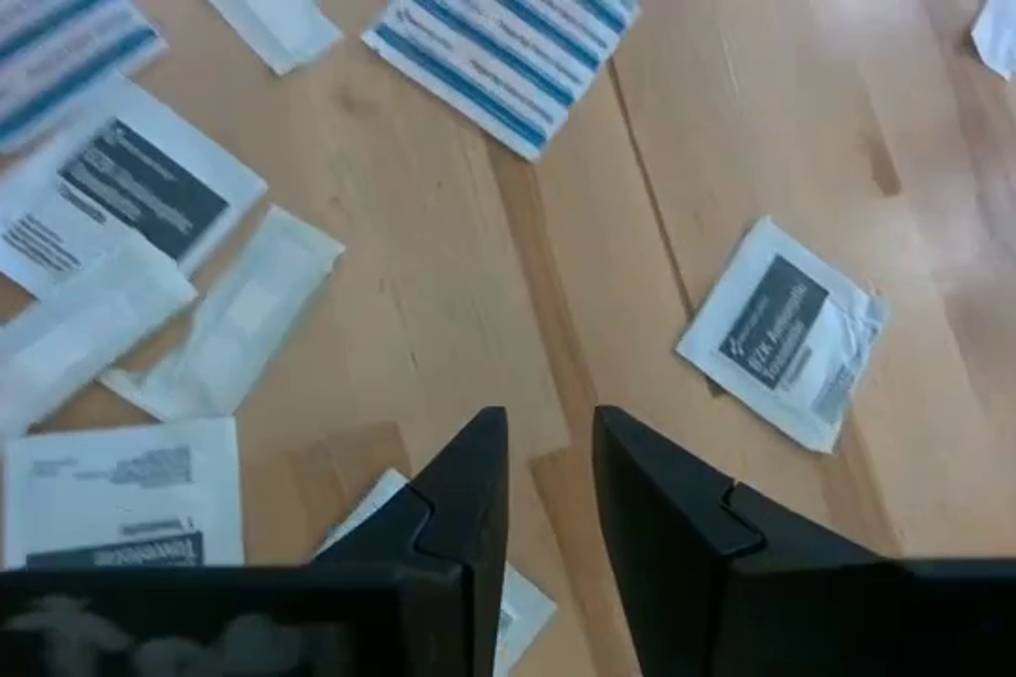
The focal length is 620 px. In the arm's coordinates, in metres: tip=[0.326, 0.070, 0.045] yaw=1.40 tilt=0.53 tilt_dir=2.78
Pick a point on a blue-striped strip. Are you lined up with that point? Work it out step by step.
Blue-striped strip: pixel (467, 87)
Going straight down, the gripper lands at: (521, 437)
Offset right in the picture ≈ -0.016 m
Offset up in the picture ≈ 0.099 m
Picture right, in the arm's axes = (cos(yaw), sin(yaw)) = (cos(1.40), sin(1.40)) = (0.170, 0.985)
Picture up, in the arm's axes = (-sin(yaw), cos(yaw)) = (-0.985, 0.170)
Move = offset right × picture right + offset up × picture up = -0.016 × (0.170, 0.985) + 0.099 × (-0.985, 0.170) = (-0.100, 0.001) m
Target = tip + move = (0.326, 0.070) + (-0.100, 0.001) = (0.226, 0.071) m
Length of the move = √((-0.100)² + 0.001²) = 0.100 m
Lined up (within 0.02 m)? 0.100 ≥ 0.02, so no
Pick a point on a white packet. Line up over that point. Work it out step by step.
White packet: pixel (785, 330)
Going straight down, the gripper lands at: (521, 437)
Offset right in the picture ≈ 0.080 m
Offset up in the picture ≈ 0.031 m
Picture right, in the arm's axes = (cos(yaw), sin(yaw)) = (cos(1.40), sin(1.40)) = (0.170, 0.985)
Picture up, in the arm's axes = (-sin(yaw), cos(yaw)) = (-0.985, 0.170)
Move = offset right × picture right + offset up × picture up = 0.080 × (0.170, 0.985) + 0.031 × (-0.985, 0.170) = (-0.017, 0.084) m
Target = tip + move = (0.326, 0.070) + (-0.017, 0.084) = (0.309, 0.154) m
Length of the move = √((-0.017)² + 0.084²) = 0.086 m
Already lined up (within 0.02 m)? 0.086 ≥ 0.02, so no
